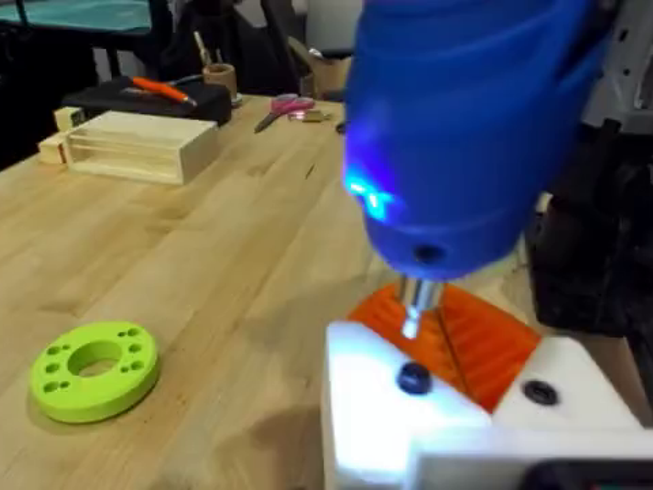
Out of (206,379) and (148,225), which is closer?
(206,379)

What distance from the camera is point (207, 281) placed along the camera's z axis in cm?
47.3

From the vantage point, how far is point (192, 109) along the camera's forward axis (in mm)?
747

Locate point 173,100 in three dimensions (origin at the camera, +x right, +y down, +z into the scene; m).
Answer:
(-0.242, -0.228, 0.773)

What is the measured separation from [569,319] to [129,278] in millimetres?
401

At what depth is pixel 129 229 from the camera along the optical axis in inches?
21.74

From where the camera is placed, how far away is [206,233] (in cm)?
54.7

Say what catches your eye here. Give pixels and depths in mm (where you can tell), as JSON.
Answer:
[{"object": "wooden block", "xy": [131, 143], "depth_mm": 657}, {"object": "white holder", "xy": [363, 407]}, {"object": "screwdriver", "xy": [470, 123]}, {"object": "lime-green ring disc", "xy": [94, 368]}]

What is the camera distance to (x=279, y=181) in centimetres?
66.5

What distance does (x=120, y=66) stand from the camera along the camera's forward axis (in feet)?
7.723

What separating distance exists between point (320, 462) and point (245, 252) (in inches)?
10.03

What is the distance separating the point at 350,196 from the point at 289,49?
0.973 m

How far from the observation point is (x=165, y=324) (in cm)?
41.8

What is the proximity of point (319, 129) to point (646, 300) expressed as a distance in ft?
4.578

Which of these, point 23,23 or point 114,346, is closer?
point 114,346

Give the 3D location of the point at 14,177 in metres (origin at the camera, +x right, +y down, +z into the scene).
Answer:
(-0.430, -0.093, 0.664)

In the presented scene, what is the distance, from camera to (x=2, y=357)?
37.9 cm

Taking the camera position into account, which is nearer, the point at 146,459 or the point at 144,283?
the point at 146,459
